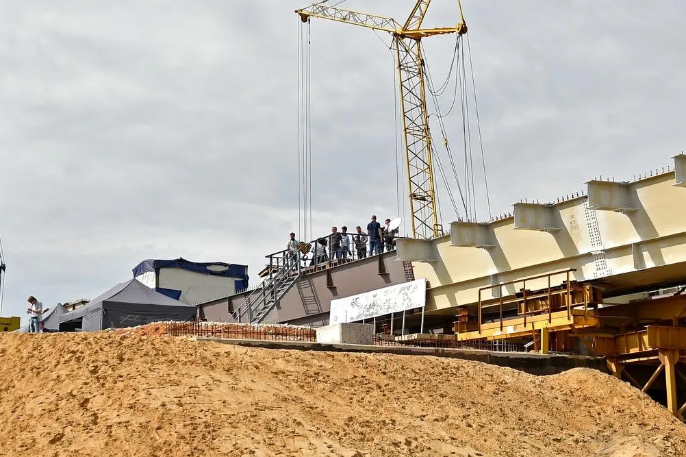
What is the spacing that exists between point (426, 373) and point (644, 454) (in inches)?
230

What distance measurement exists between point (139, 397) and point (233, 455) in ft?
9.31

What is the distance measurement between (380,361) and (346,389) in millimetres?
2430

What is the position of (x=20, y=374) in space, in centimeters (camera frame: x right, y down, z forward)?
(-682, 308, 2087)

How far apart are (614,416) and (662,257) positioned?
17.3 ft

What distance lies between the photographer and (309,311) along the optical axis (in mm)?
38930

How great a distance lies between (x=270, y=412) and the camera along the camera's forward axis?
727 inches

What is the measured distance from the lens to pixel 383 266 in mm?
35817

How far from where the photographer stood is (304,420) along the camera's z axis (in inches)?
730

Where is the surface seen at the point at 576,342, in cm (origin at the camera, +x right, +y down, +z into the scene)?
(715, 348, 3001)

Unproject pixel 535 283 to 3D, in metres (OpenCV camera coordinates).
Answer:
(5.96, 1.70, 30.44)

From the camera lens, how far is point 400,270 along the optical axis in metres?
35.1

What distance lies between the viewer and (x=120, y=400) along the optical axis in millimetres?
18566

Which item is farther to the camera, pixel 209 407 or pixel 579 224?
pixel 579 224

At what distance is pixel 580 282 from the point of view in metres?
28.7

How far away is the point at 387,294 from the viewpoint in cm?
3470

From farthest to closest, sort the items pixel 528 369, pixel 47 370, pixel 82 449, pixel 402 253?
1. pixel 402 253
2. pixel 528 369
3. pixel 47 370
4. pixel 82 449

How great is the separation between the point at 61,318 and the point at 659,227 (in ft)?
99.8

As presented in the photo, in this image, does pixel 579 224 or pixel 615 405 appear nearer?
pixel 615 405

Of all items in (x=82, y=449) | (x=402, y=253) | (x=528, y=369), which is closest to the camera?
(x=82, y=449)

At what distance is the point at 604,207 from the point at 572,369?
14.8 feet

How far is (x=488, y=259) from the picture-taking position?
31.6 m

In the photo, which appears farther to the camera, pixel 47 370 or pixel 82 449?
pixel 47 370
